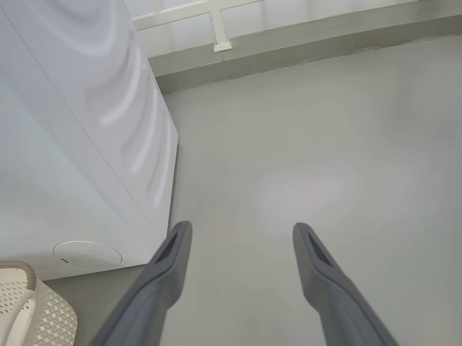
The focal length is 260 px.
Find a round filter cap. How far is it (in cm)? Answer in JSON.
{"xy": [87, 255], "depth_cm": 35.2}
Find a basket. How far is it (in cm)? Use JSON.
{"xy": [51, 327], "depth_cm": 30.2}
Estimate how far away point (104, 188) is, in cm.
27.4
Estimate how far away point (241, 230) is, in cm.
41.2
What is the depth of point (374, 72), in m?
0.612
